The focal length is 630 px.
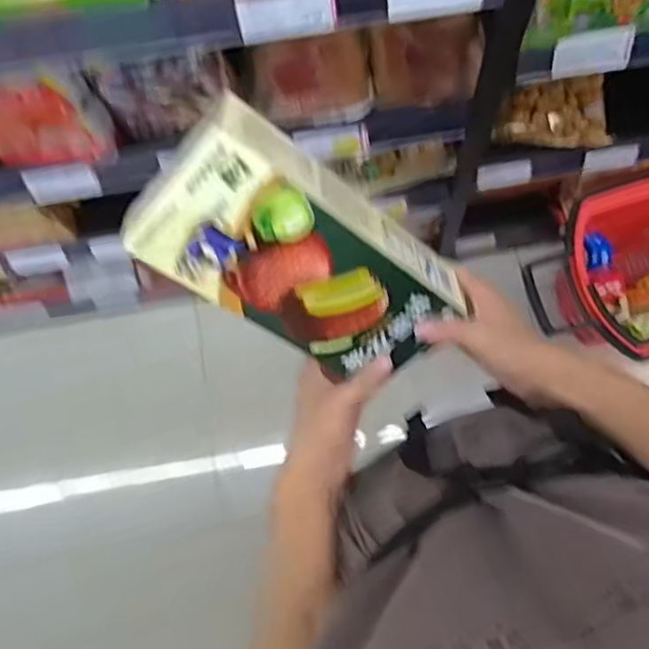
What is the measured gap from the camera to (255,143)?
40.6 cm

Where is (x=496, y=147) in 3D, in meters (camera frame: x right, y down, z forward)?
(0.294, -0.298, 1.043)

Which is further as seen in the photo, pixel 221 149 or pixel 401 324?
pixel 401 324

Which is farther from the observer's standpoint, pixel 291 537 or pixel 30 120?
pixel 30 120

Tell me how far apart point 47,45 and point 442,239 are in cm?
87.2

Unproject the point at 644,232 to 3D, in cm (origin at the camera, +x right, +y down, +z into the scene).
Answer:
(72.0, -20.4, 134.5)

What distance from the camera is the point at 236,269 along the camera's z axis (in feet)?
1.468

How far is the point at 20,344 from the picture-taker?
5.055 feet

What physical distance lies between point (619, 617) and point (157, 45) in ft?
2.340

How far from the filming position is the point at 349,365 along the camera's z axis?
515 mm

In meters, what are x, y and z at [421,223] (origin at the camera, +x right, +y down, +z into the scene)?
(0.213, -0.213, 1.331)

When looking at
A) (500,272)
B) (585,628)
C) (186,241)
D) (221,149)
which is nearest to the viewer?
(585,628)

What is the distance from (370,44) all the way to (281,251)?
0.481m

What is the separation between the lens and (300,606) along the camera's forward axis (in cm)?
47.7

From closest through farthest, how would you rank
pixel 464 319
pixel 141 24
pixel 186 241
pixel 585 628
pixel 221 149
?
pixel 585 628 → pixel 221 149 → pixel 186 241 → pixel 464 319 → pixel 141 24

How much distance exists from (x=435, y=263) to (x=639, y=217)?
1029mm

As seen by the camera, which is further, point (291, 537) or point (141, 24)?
point (141, 24)

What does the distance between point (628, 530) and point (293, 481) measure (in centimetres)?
26.9

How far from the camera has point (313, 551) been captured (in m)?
0.492

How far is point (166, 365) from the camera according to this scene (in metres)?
1.588

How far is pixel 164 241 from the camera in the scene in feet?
1.430

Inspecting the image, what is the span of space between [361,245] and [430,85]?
479mm

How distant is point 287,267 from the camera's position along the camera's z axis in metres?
0.447
